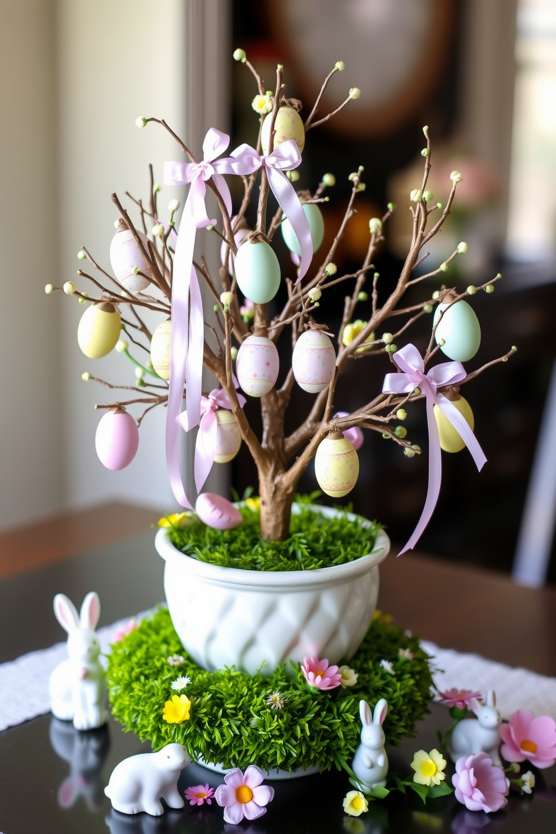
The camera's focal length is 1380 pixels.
Question: Say how far the white ceramic pot at (270, 608) is from point (272, 616). Give it in mm. A rough figure will do. Digits only.
Answer: 7

Question: Say how far the ribbon streamer at (446, 406) is from the hanging egg ornament at (128, 259). Give it in mm. A rough figure will do. Digits only.
Answer: 243

Question: Say how far the pink ribbon bow at (191, 295) is from the white animal figurine at (79, 666). Give it in mm. A rough figure will do. Digits only.
Answer: 326

Question: Say how far the pastel easter egg at (256, 365) is from point (321, 660). Give it in mm. A rough figure will do. Digits only.
Answer: 223

Question: Say how far point (347, 638) is from point (245, 666). Give it in mm. A rough figure will do. Digits only.
Answer: 77

Question: Determine whether the white animal figurine at (79, 666) is positioned at a distance of less than 730 mm from the camera.
Answer: No.

Question: the camera and the pastel easter egg at (256, 365) more than 400 mm apart?
Answer: Yes.

